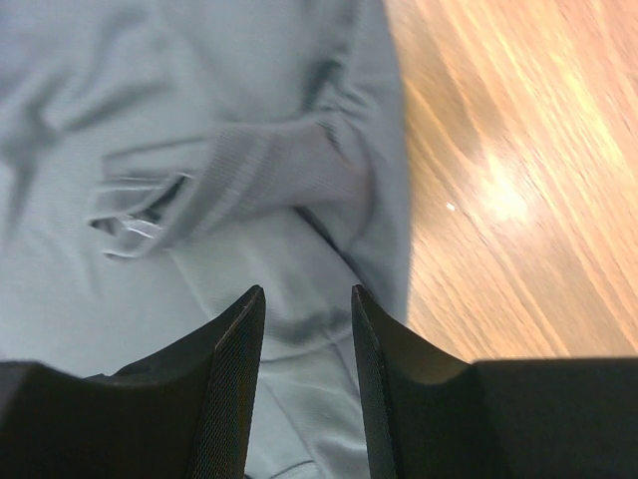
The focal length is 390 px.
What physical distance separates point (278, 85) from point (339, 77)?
0.025 m

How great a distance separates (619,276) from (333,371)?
0.139m

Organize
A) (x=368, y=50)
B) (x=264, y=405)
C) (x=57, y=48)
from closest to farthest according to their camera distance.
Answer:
(x=368, y=50) < (x=57, y=48) < (x=264, y=405)

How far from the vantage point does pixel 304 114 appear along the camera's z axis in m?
0.153

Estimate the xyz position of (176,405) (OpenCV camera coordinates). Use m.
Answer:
(-0.023, 0.026, 0.061)

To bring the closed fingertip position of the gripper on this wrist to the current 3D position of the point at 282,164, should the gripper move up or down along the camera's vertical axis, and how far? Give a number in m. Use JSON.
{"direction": "up", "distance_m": 0.042}

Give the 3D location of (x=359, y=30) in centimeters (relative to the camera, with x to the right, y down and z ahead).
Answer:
(1.3, -7.5, 13.9)

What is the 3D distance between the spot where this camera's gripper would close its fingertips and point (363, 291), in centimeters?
2.4

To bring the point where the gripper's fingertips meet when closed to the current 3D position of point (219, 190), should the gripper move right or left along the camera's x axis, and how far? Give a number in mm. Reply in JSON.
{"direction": "left", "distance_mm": 23}

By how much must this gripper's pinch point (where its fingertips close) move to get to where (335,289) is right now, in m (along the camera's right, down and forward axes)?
(0.012, 0.003, 0.034)

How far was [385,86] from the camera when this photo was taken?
14.3 centimetres

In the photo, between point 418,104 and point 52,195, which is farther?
point 52,195

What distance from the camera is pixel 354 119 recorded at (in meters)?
0.145

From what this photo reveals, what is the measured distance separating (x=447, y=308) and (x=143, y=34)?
0.174 metres

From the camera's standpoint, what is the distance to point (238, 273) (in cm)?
18.9

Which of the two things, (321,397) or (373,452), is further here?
(321,397)

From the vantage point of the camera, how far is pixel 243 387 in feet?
0.353

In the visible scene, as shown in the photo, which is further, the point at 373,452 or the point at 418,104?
the point at 418,104

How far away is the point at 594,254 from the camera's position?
159mm

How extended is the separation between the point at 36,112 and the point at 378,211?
6.26 inches

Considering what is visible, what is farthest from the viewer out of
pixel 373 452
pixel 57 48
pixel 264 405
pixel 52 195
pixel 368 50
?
pixel 264 405

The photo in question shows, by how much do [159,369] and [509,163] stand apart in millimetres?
141

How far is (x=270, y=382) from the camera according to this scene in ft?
0.720

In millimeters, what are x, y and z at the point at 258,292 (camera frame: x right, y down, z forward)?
(-22, 18, 137)

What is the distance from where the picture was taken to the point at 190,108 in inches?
6.42

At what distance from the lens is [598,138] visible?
0.465 ft
